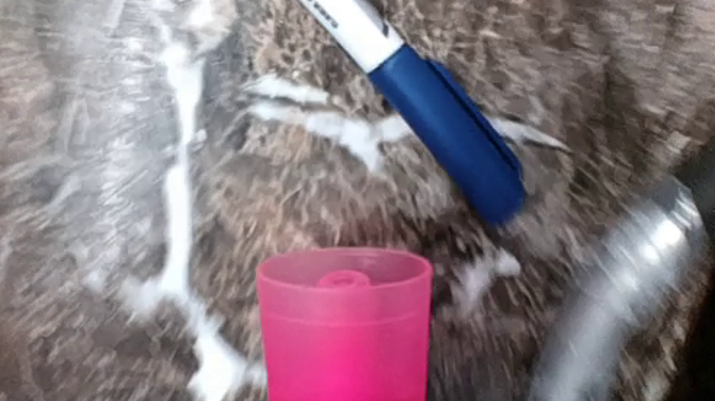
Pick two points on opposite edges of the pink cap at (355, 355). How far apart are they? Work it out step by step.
Physical size ≈ 2.7 cm
Endpoints: (265, 355), (427, 355)
Apparent size = 427 - 265 = 162 px
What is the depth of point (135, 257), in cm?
10.8
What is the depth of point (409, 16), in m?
0.099
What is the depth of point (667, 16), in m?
0.101
